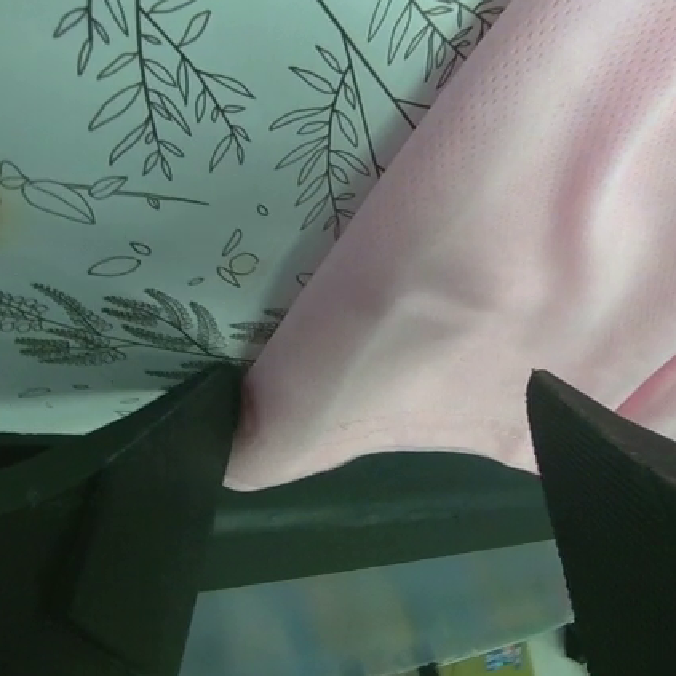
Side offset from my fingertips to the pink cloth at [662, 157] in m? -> right: 0.064 m
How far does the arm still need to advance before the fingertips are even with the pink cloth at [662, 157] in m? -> 0.035 m
